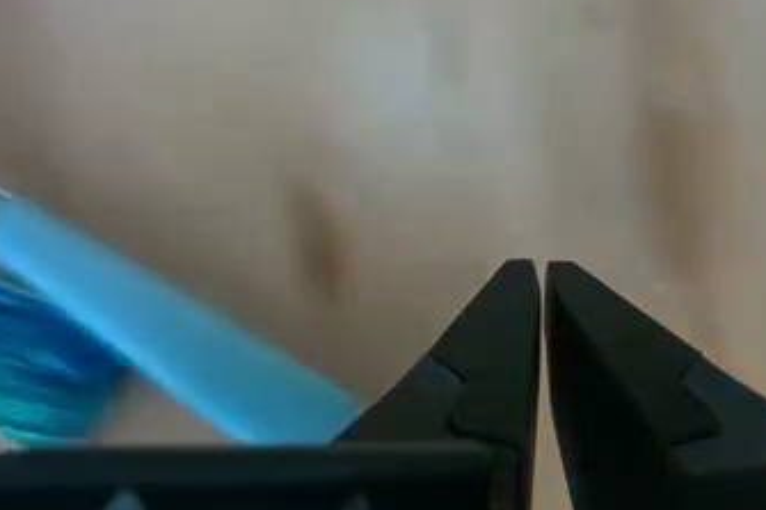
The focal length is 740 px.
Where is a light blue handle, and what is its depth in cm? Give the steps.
Location: (273, 405)
Opposite edges: (135, 364), (179, 292)
Apparent span = √((179 − 135)² + (364 − 292)²) = 84 px
Real span ≈ 1.2 cm
Distance from the camera = focal length × real span ÷ apparent span = 740 × 1.2 ÷ 84 = 10.6 cm
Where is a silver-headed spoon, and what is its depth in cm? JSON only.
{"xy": [227, 373], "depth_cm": 11.3}
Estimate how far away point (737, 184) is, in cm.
14.7
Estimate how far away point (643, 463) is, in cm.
6.3
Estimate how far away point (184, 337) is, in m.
0.11
